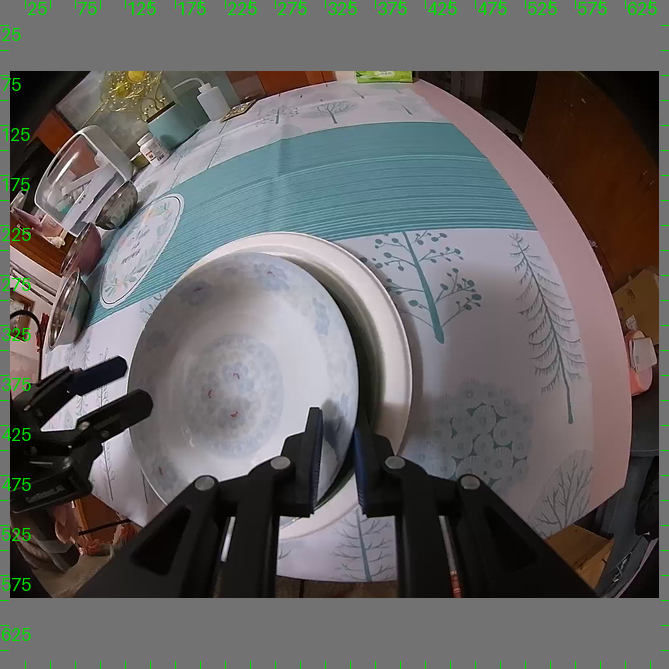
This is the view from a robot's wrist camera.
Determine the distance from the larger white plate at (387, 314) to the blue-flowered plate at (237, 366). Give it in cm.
10.3 centimetres.
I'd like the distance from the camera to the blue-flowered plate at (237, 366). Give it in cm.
16.0 centimetres.
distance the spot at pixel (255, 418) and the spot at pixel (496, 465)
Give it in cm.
16.0 centimetres.
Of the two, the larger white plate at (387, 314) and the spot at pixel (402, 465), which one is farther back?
The larger white plate at (387, 314).
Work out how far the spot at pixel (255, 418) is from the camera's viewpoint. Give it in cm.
14.9 centimetres.
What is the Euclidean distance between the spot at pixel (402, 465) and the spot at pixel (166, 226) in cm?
37.1 centimetres.
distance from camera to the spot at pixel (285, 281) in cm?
14.5 centimetres.
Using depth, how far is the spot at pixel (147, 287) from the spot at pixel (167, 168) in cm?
36.6 centimetres.
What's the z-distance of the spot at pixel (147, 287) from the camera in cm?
22.2 centimetres.
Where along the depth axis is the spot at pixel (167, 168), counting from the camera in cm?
33.0 centimetres.
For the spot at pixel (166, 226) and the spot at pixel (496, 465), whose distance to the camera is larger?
The spot at pixel (166, 226).
